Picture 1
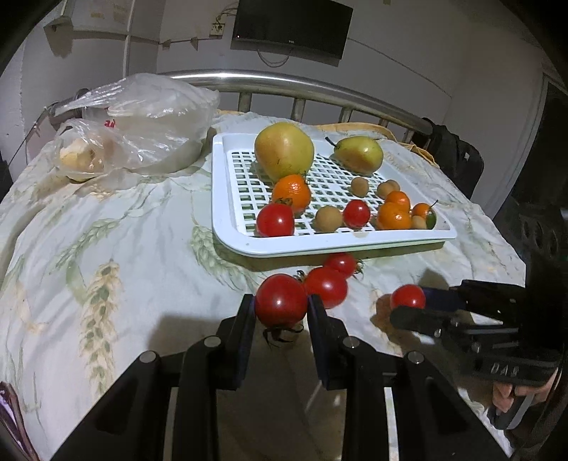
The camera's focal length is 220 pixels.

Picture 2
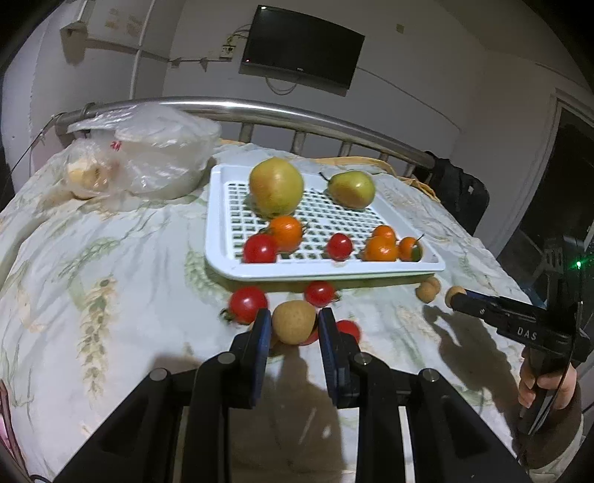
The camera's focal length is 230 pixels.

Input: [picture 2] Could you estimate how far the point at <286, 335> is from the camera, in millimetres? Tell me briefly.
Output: It's 117 millimetres away.
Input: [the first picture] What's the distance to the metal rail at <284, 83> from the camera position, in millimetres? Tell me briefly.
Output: It's about 415 millimetres away.
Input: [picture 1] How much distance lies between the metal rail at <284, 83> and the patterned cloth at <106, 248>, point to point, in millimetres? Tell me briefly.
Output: About 495 millimetres.
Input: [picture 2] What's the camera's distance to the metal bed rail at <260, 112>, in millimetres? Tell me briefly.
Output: Maybe 457 millimetres.
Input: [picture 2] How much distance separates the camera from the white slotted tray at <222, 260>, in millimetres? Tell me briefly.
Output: I'd estimate 177 millimetres.
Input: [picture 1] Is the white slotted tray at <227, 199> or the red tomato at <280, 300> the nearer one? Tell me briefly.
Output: The red tomato, by the look of it.
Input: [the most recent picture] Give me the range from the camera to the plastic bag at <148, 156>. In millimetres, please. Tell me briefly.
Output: 203 millimetres from the camera.
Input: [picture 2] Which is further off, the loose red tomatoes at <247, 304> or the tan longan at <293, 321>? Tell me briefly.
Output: The more distant is the loose red tomatoes.
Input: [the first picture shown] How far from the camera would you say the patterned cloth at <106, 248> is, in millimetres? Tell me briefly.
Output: Somewhere near 148 millimetres.
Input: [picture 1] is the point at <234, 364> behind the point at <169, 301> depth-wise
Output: No
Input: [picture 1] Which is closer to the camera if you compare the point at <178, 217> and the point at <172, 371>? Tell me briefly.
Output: The point at <172, 371> sits closer.
